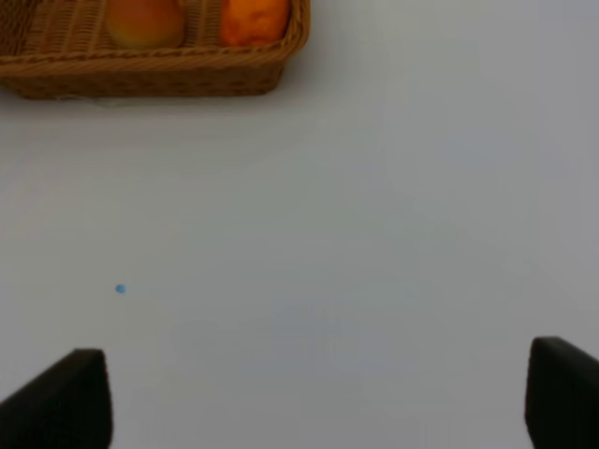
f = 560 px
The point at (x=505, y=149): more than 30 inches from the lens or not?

nope

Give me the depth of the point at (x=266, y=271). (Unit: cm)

around 40.6 centimetres

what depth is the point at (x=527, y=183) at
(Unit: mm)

around 438 millimetres

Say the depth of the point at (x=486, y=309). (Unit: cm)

around 38.4 centimetres

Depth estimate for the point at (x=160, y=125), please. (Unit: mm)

around 482 millimetres

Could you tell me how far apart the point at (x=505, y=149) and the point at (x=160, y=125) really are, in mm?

around 286 millimetres

